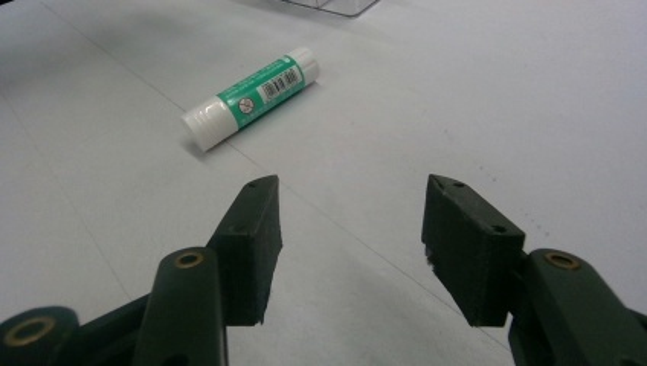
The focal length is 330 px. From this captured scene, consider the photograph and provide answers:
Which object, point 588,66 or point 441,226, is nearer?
point 441,226

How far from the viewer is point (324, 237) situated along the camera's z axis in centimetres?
16.1

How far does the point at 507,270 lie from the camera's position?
0.071 meters

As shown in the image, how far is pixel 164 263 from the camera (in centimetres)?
6.8

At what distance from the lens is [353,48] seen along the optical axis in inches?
10.30

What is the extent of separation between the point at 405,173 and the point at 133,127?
193 mm

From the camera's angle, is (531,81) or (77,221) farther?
(531,81)

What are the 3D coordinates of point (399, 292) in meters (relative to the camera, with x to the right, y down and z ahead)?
(0.033, 0.046, 0.140)

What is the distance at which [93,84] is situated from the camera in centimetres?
28.4

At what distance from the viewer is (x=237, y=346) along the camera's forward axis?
0.443ft

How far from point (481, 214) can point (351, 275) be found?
8.2 centimetres

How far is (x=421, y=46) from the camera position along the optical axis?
0.250 metres

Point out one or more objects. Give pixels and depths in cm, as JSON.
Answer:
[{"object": "glue stick", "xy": [251, 96], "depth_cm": 20.5}]

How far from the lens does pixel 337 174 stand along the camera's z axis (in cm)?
18.4

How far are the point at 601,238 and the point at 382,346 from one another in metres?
0.107

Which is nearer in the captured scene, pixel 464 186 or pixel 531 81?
pixel 464 186

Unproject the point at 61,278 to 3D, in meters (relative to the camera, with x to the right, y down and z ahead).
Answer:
(-0.132, 0.048, 0.167)

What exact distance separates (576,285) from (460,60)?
8.27 inches
